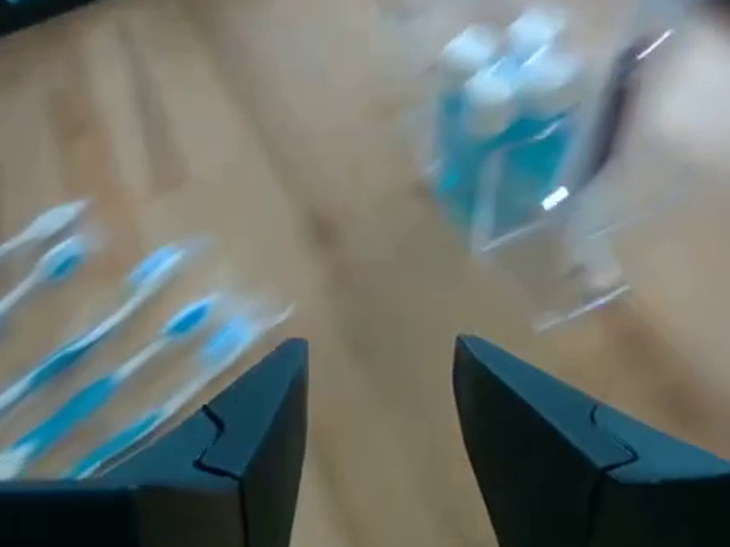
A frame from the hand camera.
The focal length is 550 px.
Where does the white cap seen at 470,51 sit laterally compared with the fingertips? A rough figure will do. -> Right 51 mm
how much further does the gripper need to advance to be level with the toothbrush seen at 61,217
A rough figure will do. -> Around 256 mm
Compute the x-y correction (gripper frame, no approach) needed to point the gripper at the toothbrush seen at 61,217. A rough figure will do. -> Left 196 mm, then down 38 mm
